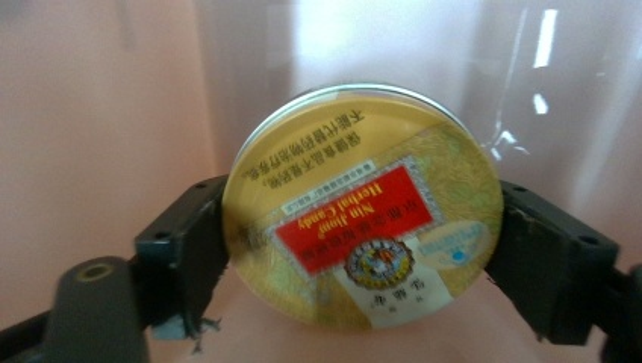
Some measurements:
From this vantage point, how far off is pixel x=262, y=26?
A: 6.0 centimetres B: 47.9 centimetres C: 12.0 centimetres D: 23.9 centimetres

C

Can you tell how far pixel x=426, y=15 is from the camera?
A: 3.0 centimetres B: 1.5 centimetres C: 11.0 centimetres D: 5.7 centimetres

C

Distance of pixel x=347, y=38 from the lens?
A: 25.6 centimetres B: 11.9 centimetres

B

